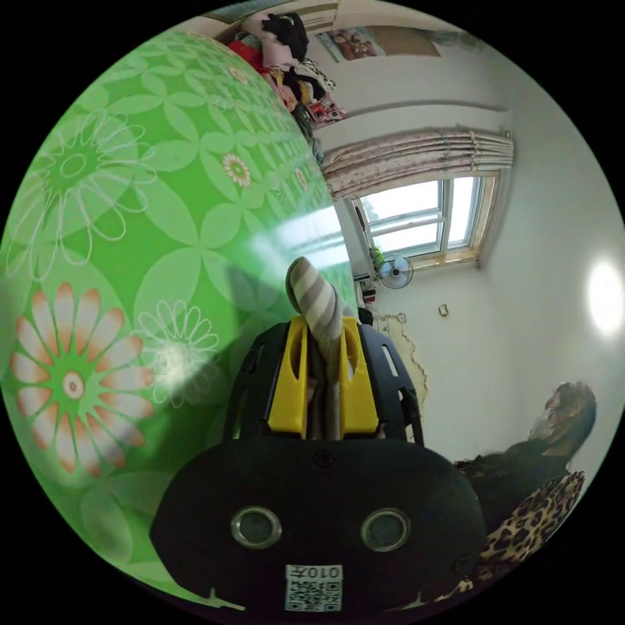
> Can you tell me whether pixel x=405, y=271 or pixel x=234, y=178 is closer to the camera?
pixel x=234, y=178
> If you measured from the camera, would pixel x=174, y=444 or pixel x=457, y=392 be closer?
pixel x=174, y=444
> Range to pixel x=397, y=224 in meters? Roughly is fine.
about 2.6 m
